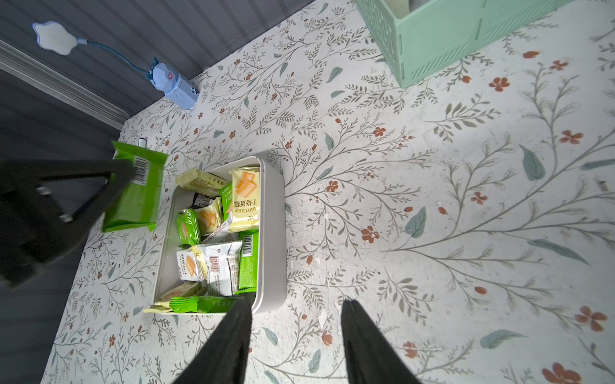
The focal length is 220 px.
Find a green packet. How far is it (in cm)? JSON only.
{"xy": [133, 211], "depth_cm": 22.3}
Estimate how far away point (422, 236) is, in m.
0.226
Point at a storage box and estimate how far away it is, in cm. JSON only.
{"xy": [270, 296], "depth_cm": 24.4}
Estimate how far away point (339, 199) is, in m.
0.284
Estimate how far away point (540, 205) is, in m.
0.192
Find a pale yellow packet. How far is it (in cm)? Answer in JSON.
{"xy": [246, 176], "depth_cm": 29.2}
